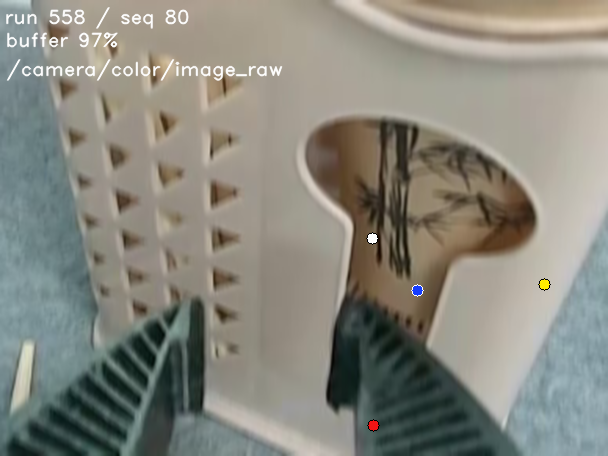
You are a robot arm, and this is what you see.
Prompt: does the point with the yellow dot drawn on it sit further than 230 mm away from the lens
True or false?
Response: false

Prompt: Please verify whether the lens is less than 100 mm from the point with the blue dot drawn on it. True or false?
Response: false

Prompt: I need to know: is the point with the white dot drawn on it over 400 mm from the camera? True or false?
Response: false

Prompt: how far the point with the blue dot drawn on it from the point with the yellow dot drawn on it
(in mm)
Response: 30 mm

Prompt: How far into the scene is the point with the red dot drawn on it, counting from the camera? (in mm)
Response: 102 mm

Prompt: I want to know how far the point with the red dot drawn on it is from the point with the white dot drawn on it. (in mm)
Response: 74 mm

